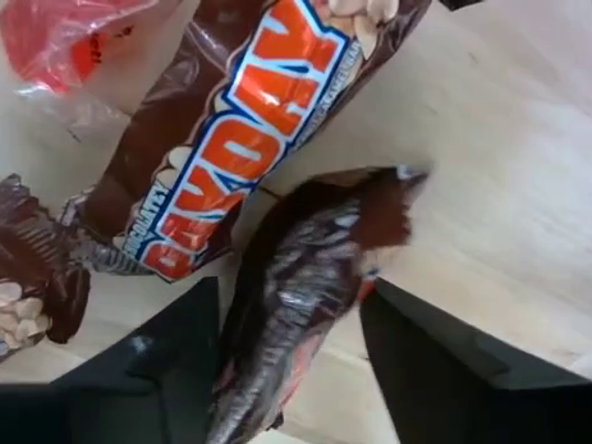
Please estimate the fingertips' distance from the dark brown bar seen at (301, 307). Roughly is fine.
Around 2 centimetres to the dark brown bar seen at (301, 307).
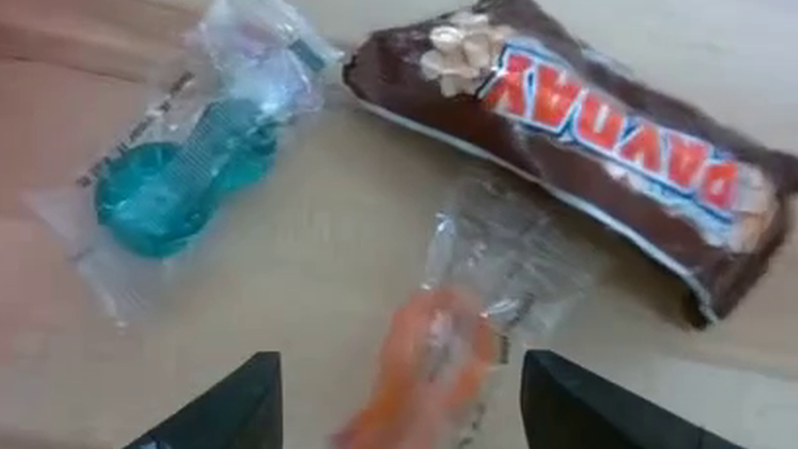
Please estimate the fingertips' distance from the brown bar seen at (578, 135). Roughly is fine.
Around 6 centimetres to the brown bar seen at (578, 135).
